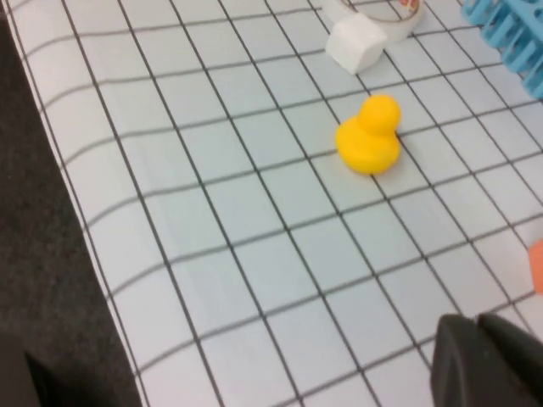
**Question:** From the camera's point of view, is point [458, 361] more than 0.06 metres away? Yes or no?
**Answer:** yes

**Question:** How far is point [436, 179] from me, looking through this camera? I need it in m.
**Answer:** 0.368

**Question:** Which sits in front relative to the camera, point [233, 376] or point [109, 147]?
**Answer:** point [233, 376]

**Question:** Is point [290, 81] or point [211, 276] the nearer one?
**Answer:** point [211, 276]

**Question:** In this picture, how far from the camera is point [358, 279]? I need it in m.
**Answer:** 0.308

